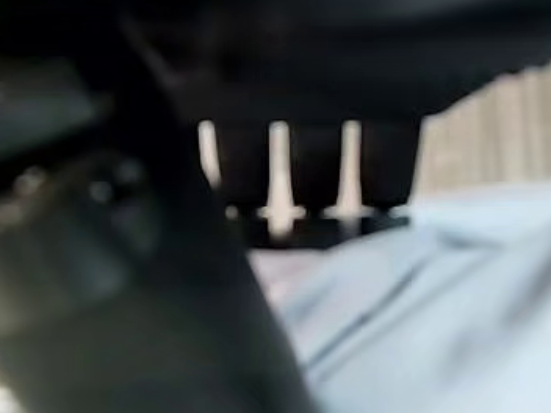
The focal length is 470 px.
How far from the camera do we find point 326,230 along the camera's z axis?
12.7cm

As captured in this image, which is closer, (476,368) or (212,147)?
(476,368)

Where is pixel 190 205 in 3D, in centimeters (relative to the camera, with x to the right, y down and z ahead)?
(-1.2, 0.0, 6.8)

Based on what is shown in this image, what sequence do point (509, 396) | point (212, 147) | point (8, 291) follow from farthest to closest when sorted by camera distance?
point (212, 147), point (509, 396), point (8, 291)

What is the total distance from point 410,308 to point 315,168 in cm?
4.3

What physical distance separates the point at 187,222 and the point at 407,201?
75 millimetres

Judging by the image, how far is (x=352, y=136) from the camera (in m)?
0.109

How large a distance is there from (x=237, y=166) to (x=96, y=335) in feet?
0.239

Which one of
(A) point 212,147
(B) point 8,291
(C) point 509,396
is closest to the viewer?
(B) point 8,291

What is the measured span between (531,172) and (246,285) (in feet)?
2.584

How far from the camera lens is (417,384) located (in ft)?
0.296

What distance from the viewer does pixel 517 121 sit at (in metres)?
0.756

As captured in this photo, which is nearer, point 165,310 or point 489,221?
point 165,310

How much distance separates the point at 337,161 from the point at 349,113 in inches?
1.38

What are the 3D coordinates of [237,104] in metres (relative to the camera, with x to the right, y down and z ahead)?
(-0.006, -0.017, 0.078)

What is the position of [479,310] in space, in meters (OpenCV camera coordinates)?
(0.042, 0.021, 0.093)

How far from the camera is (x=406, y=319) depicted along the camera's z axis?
0.307 ft

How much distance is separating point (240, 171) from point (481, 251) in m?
0.065

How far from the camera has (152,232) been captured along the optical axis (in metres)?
0.063

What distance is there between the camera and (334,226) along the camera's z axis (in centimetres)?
12.7

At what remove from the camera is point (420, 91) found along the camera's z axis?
74mm

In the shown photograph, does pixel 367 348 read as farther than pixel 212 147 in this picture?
No

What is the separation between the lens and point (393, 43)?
0.063 m
